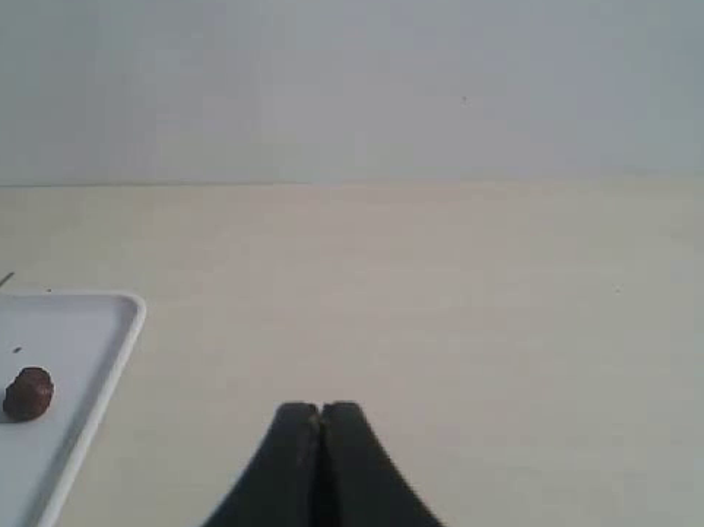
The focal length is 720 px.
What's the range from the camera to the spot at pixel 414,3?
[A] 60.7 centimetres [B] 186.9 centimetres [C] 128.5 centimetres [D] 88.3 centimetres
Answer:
[A]
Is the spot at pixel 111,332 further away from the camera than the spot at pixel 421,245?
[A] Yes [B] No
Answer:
[B]
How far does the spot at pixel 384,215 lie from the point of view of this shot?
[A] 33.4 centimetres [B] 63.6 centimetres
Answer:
[B]
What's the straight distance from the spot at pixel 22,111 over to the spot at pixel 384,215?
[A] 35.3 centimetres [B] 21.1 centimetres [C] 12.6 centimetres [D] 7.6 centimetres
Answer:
[A]
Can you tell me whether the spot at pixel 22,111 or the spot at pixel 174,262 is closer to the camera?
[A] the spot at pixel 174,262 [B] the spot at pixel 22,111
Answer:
[A]
